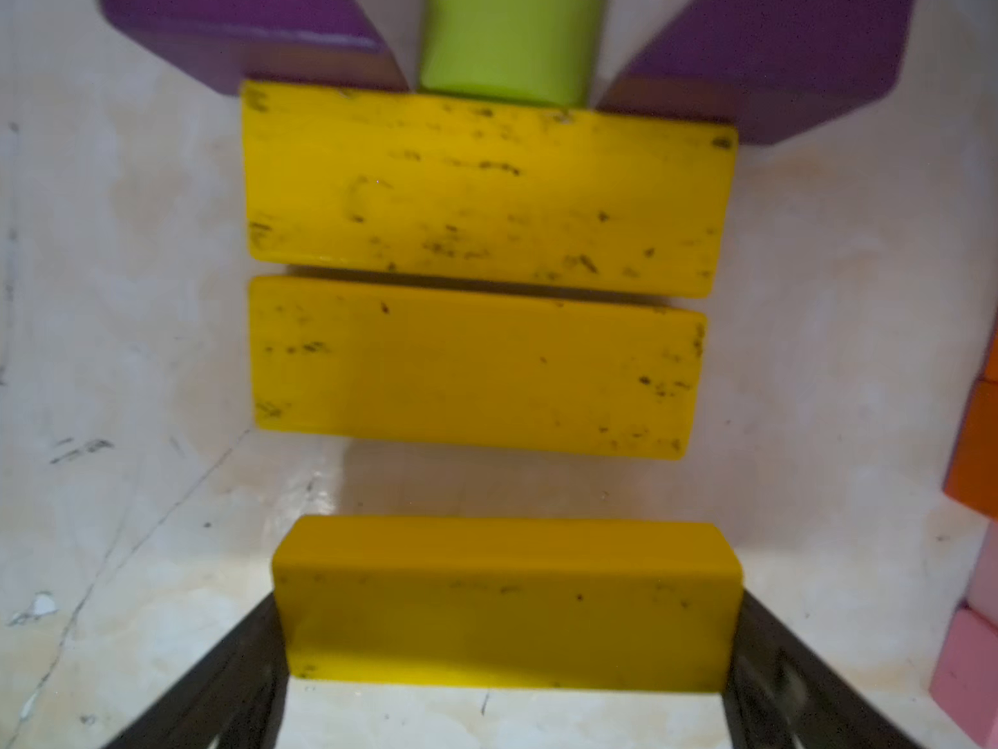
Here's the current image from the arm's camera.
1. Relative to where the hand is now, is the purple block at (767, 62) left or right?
right
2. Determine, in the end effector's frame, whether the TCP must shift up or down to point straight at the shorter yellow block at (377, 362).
up
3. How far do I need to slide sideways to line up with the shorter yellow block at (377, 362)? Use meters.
left 0.02 meters
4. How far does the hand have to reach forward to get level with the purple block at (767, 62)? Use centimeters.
2 centimeters
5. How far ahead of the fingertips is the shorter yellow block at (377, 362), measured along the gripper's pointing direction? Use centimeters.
2 centimeters
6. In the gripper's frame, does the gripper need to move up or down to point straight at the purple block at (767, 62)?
up
